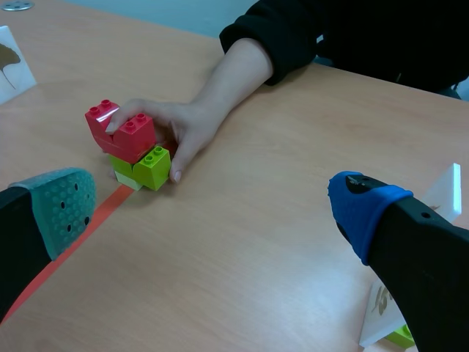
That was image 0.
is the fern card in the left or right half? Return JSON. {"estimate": "left"}
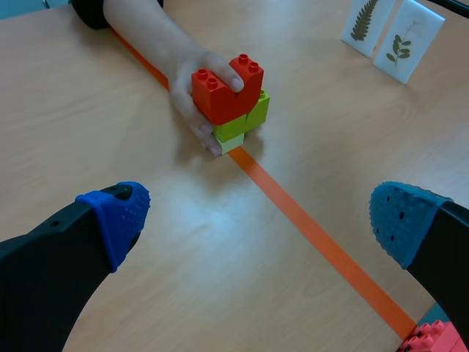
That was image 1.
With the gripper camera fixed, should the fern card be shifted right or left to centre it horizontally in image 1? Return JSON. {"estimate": "left"}
